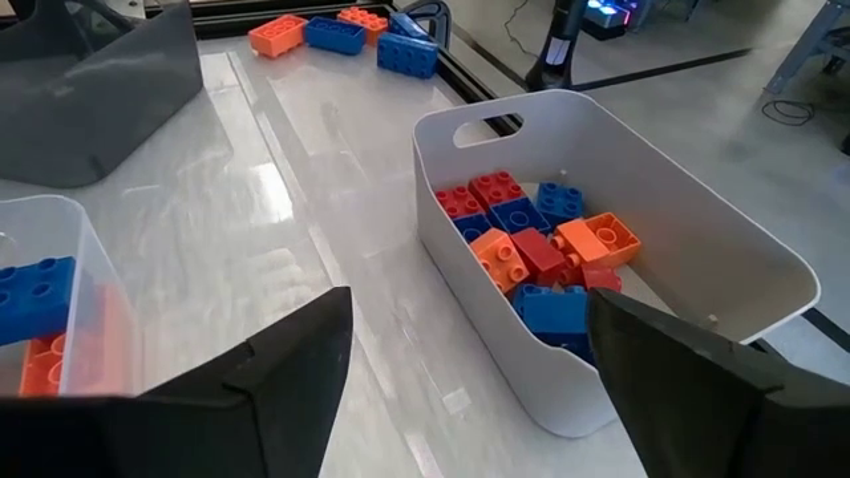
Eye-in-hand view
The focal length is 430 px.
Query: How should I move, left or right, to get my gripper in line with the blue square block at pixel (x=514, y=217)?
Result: right
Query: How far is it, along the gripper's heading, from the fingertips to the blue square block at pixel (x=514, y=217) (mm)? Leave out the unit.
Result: 186
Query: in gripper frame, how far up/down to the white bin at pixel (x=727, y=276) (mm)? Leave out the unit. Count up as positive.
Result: -49
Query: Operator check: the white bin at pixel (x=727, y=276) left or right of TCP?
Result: right
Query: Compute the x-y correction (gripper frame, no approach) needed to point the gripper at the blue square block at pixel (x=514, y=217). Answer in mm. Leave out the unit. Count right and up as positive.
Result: 51, -35
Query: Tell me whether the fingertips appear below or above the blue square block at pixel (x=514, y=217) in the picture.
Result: below
